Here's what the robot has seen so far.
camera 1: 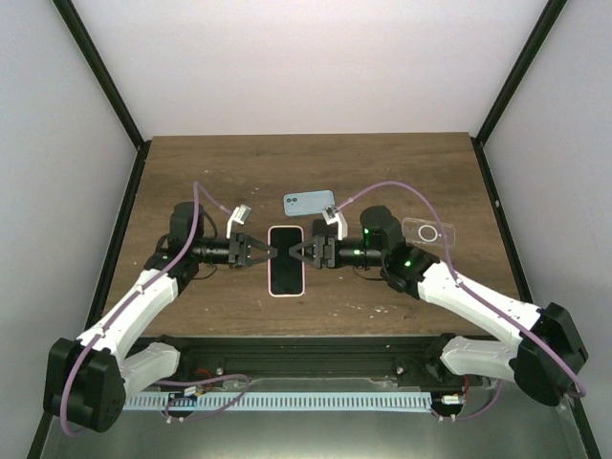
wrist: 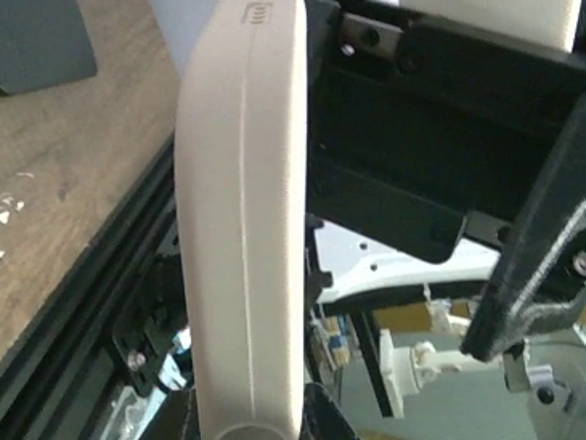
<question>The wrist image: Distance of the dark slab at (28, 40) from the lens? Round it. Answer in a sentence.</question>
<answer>The scene depth at the dark slab at (28, 40) is 43 cm.</answer>
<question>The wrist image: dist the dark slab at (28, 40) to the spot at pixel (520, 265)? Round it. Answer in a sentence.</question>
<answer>Taking depth into account, the dark slab at (28, 40) and the spot at pixel (520, 265) are 41 cm apart.</answer>
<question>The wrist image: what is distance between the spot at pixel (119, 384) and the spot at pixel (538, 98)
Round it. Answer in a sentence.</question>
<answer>The real-world distance between the spot at pixel (119, 384) and the spot at pixel (538, 98) is approximately 40 cm.</answer>
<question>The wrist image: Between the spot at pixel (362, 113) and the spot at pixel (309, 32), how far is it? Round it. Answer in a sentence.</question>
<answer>The Euclidean distance from the spot at pixel (309, 32) to the spot at pixel (362, 113) measures 4 cm.</answer>
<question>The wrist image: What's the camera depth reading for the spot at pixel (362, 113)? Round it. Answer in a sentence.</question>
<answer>Measured from the camera, the spot at pixel (362, 113) is 19 cm away.</answer>
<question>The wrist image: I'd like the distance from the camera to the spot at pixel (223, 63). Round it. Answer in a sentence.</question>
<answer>Relative to the camera, the spot at pixel (223, 63) sits at a depth of 6 cm.</answer>
